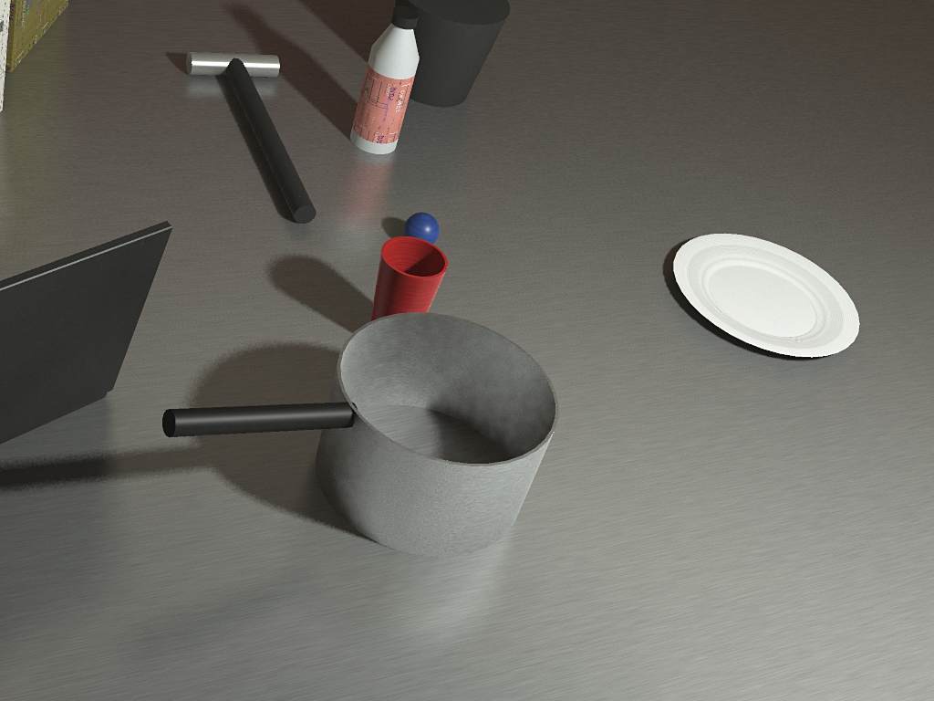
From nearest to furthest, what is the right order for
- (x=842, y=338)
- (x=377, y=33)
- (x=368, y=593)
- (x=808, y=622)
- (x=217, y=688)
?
(x=217, y=688)
(x=368, y=593)
(x=808, y=622)
(x=842, y=338)
(x=377, y=33)

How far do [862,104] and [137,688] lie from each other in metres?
1.530

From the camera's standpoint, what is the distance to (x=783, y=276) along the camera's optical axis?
1.815m

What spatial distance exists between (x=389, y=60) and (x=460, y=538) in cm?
65.0

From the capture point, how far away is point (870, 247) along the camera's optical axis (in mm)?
1932

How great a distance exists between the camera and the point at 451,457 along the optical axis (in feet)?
4.653

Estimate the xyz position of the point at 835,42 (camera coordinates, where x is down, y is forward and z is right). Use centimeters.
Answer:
(-49.1, 240.8, 58.8)

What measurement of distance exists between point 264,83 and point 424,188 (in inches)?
10.22

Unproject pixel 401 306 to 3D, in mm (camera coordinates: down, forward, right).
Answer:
(-43, 1477, -64)

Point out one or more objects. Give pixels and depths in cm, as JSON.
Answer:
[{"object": "ball", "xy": [422, 227], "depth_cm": 164.7}, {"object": "plate", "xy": [766, 295], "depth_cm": 177.5}]

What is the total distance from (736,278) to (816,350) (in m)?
0.146

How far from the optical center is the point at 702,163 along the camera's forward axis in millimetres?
1989

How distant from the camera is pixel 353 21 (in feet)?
6.710

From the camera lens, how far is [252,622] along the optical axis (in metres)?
1.213

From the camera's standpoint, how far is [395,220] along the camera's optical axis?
1.705m

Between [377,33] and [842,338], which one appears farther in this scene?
[377,33]

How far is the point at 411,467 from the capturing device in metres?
1.253

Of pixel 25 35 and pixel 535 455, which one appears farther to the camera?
pixel 25 35
